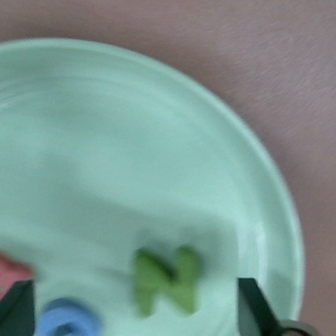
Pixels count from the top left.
Straight-line range from the fingertips to the blue letter located at (68, 330): 0.051 m.
The arm's lateral step to align the jaws with the mint green plate located at (91, 110) is 0.019 m left.
To be aimed dead at the mint green plate located at (91, 110), I should move in my camera view up.
